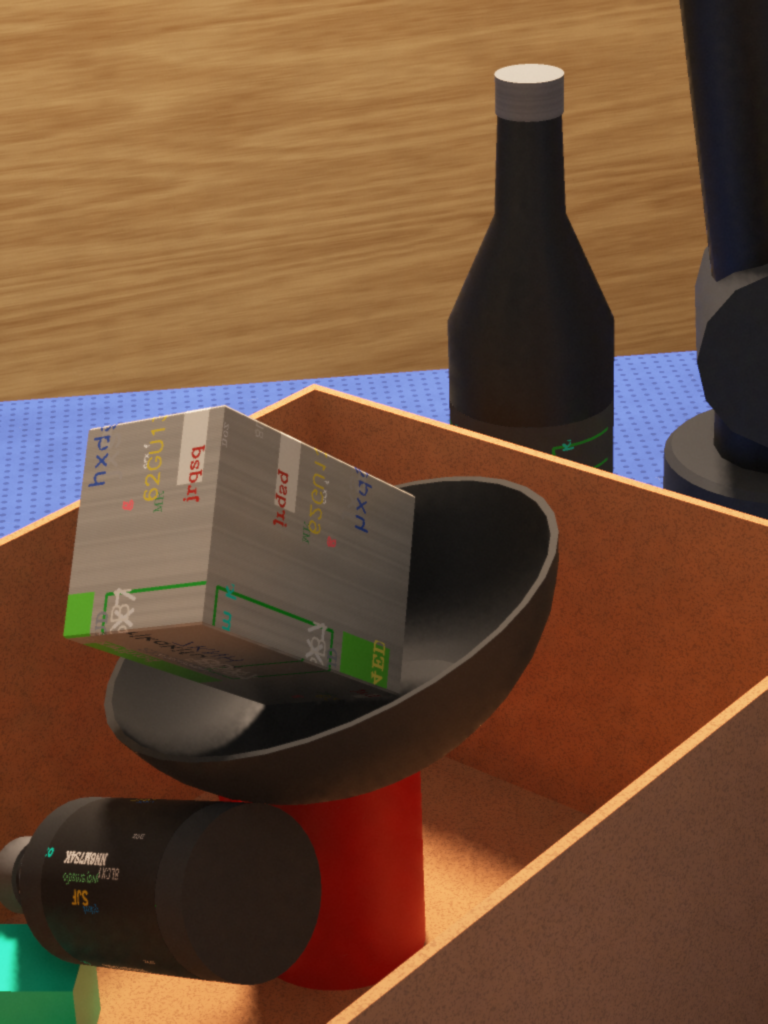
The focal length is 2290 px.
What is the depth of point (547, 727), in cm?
100.6
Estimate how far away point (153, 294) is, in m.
3.33
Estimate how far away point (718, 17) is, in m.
1.14
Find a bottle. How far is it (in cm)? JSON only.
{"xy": [167, 887], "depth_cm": 77.9}
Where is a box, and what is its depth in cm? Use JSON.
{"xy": [240, 559], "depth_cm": 78.0}
